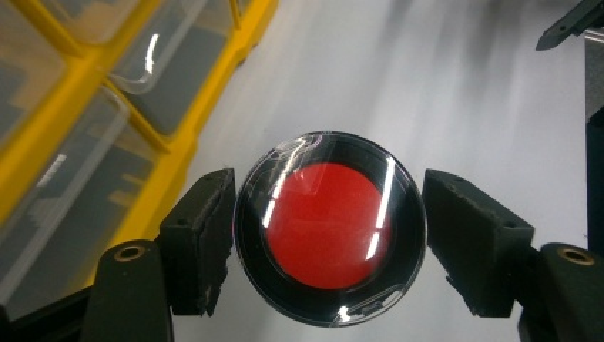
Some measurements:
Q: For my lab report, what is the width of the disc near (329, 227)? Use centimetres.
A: Something like 5.1 centimetres.
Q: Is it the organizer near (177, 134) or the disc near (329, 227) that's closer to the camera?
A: the disc
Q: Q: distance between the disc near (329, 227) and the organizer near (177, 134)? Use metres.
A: Best guess: 0.175 metres.
